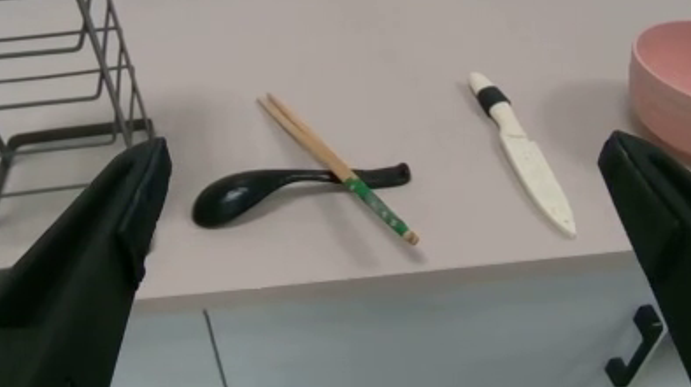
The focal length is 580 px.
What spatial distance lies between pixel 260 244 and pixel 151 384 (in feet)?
0.533

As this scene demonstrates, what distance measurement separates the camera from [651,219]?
10.8 cm

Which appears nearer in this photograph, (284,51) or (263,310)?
(263,310)

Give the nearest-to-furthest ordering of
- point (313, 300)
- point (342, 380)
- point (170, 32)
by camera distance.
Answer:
point (313, 300) < point (342, 380) < point (170, 32)

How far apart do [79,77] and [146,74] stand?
0.064 metres

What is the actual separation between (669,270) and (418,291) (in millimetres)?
288

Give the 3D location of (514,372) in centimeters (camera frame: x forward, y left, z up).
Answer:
(51.7, -15.3, -16.2)

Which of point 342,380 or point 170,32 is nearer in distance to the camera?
point 342,380

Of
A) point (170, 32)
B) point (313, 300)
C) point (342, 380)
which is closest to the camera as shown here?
point (313, 300)

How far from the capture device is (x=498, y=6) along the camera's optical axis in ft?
2.245

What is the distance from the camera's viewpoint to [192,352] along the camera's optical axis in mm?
431

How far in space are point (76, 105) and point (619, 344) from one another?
1.762 ft

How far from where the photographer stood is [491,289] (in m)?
0.417

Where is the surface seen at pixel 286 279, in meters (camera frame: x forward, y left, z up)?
(0.378, 0.039, -0.056)

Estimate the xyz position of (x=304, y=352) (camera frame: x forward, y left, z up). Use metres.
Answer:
(0.449, 0.033, -0.125)

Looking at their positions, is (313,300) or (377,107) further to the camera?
(377,107)

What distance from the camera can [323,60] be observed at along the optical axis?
0.586 m

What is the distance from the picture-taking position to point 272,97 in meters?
0.517

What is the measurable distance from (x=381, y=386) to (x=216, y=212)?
0.726 ft

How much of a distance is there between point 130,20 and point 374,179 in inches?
15.64

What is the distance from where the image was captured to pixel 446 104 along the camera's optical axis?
528 millimetres

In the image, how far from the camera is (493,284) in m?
0.414

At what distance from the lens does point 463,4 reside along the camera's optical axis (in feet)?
2.245
